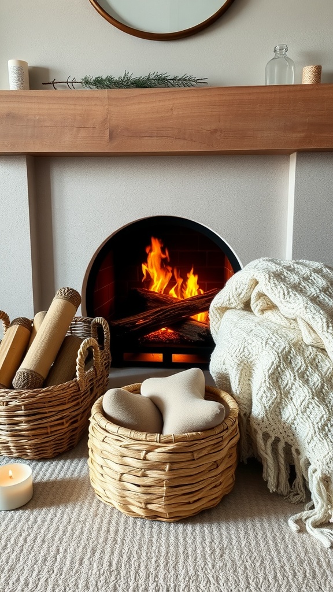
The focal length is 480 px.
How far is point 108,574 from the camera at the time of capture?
0.96 meters

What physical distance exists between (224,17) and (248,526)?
5.79ft

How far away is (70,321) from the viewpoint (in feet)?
5.10

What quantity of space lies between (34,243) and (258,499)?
53.1 inches

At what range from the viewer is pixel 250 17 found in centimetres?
184

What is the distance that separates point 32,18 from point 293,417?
1.78 meters

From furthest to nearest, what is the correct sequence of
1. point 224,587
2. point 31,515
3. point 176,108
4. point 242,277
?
point 176,108 > point 242,277 > point 31,515 > point 224,587

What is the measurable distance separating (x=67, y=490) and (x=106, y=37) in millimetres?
1652

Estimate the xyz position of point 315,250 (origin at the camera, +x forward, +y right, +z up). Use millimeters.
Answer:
(1896, 591, 182)

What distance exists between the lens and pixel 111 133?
1802 mm

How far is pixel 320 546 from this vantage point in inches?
40.9

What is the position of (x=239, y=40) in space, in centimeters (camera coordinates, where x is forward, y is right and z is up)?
(185, 28, 98)

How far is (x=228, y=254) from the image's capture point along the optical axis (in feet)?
6.69

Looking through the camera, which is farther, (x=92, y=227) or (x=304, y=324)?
(x=92, y=227)

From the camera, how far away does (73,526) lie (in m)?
1.10

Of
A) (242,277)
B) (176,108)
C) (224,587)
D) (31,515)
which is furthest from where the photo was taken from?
(176,108)

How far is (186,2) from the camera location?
184 centimetres

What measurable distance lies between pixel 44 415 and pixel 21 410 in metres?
0.06

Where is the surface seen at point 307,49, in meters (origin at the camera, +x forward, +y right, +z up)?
(1.83, 0.54, 0.94)

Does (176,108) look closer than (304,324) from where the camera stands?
No

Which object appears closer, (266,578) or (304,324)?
(266,578)

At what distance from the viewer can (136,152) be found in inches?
71.6

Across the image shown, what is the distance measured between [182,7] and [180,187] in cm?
67
